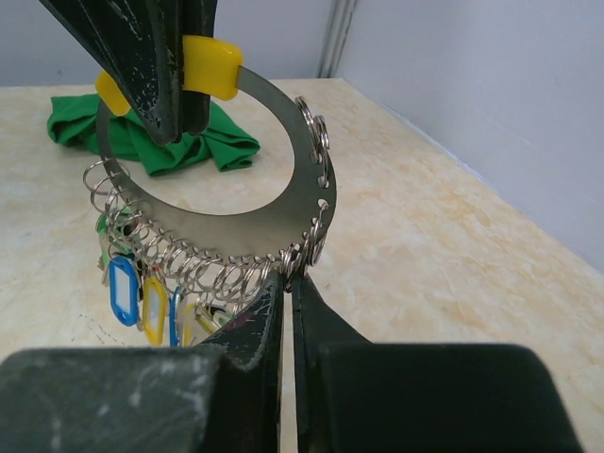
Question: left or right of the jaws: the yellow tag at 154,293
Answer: left

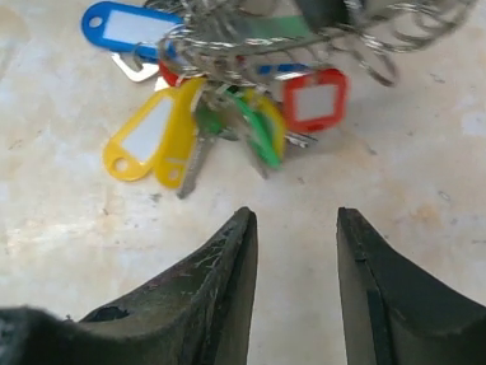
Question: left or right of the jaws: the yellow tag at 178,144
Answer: left

